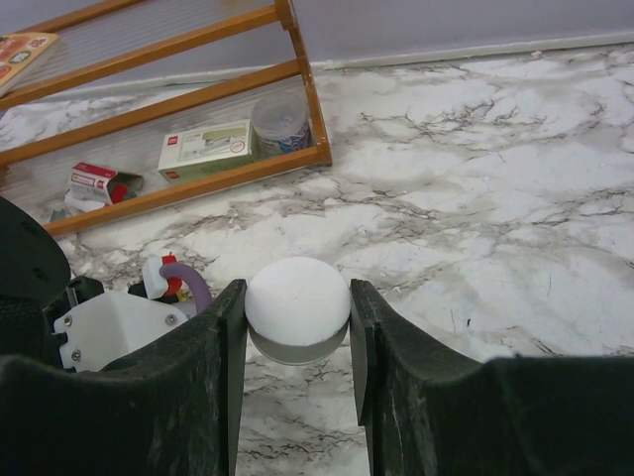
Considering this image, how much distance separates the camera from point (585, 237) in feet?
1.075

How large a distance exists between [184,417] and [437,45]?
0.550 m

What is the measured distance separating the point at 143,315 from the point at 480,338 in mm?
246

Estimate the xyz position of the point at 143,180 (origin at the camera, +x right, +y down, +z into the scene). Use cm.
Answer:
(-22.1, -7.4, 48.8)

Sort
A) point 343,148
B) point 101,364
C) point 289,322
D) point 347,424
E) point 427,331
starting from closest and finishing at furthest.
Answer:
point 289,322 → point 101,364 → point 347,424 → point 427,331 → point 343,148

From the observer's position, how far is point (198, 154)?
0.437m

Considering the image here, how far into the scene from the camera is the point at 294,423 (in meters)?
0.305

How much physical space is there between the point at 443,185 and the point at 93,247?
40.1cm

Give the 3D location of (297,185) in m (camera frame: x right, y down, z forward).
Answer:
(-0.023, -0.059, 0.432)

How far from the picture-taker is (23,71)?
0.366 meters

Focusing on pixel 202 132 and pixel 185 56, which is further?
pixel 185 56

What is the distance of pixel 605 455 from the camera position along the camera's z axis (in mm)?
30

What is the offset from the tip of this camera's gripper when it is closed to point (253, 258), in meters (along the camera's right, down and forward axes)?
(-0.060, 0.000, 0.247)

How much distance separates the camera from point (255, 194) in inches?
17.29

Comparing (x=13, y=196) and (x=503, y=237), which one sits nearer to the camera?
(x=503, y=237)

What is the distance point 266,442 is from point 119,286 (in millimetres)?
235

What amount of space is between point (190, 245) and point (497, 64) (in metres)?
0.414

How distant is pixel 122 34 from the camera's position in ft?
1.270

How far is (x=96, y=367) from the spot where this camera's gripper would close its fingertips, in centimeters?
12.6

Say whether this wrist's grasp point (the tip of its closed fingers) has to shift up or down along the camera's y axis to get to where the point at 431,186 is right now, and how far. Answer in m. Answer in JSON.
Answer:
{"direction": "up", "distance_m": 0.071}

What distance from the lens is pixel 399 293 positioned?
0.341 meters

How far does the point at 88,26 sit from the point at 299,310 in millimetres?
448

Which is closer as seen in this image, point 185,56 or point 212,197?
point 212,197

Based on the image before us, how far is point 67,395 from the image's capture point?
0.128 ft

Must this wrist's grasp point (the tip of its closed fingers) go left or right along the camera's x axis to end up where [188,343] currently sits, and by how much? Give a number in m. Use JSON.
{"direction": "left", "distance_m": 0.022}

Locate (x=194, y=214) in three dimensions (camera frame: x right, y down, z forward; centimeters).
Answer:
(-14.2, -2.9, 44.5)

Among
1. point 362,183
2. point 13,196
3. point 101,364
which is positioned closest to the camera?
point 101,364
